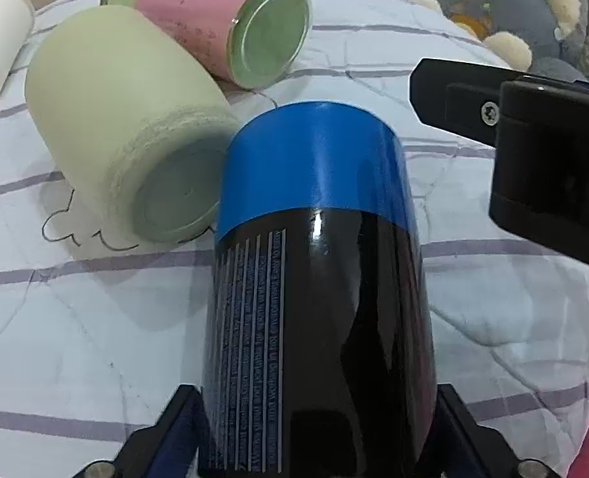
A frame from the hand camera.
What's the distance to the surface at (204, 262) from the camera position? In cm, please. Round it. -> The camera is 16 centimeters from the surface at (204, 262).
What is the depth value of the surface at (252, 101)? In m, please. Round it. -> The depth is 0.21 meters.
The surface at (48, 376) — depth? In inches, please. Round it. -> 5 inches.
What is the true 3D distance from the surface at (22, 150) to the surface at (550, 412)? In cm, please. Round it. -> Around 30 centimeters, point to point.
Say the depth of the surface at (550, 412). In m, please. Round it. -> I'd say 0.12 meters.
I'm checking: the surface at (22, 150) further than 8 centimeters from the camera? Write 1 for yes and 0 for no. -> 1
